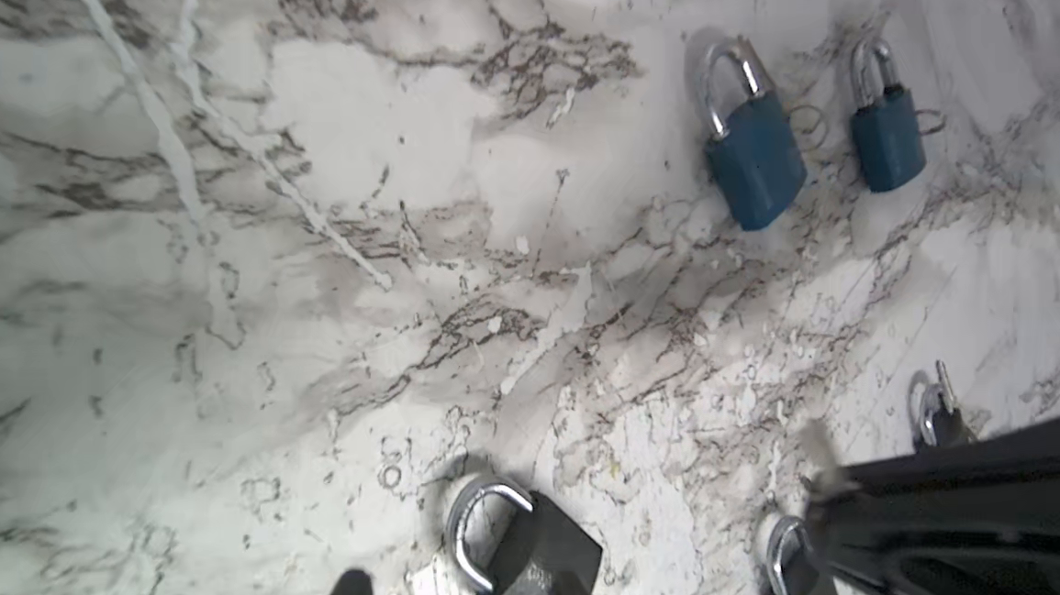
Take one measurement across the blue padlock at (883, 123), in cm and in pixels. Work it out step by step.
True size ≈ 6.3 cm
Edge pixels: (867, 41), (897, 187)
Size in the image = √((897 − 867)² + (187 − 41)²) = 149 px
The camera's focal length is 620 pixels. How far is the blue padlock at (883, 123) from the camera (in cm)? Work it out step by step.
Distance from the camera = focal length × true size / size in the image = 620 × 6.3 / 149 = 26.2 cm
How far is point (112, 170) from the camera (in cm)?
12.9
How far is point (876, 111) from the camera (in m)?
0.27
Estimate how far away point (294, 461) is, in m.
0.15
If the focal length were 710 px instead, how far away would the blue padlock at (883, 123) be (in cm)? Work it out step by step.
Distance from the camera = focal length × true size / size in the image = 710 × 6.3 / 149 = 30.0 cm
